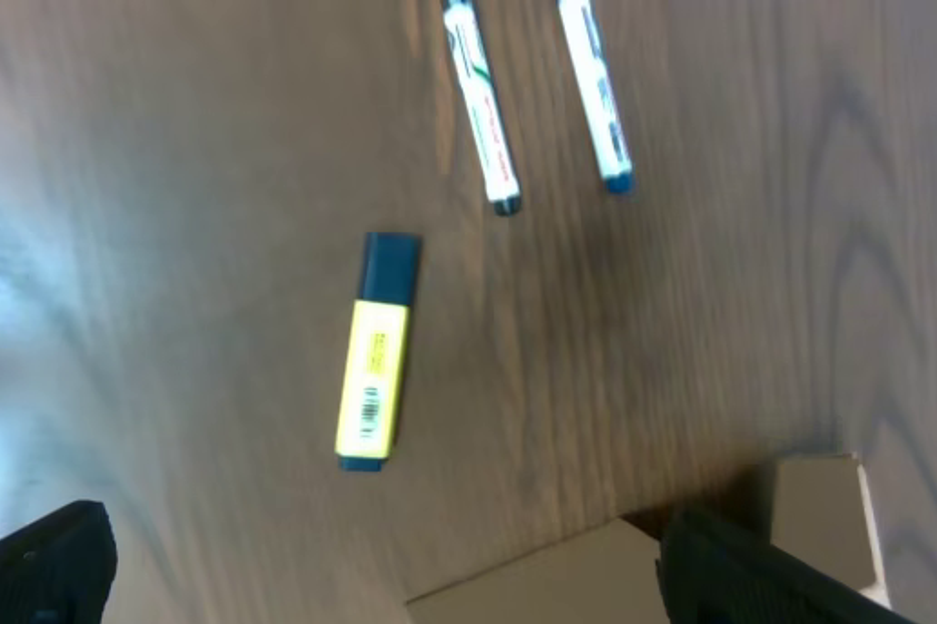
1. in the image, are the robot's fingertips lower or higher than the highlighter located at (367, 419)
Lower
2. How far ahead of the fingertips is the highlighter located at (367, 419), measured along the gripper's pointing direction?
16.5 cm
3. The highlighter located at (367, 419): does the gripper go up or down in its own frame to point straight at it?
Down
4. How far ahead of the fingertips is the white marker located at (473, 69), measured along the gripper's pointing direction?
24.0 cm
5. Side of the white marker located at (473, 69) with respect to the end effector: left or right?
Right
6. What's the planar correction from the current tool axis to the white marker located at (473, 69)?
4.4 cm right, 5.9 cm up
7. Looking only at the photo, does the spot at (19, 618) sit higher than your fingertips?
No
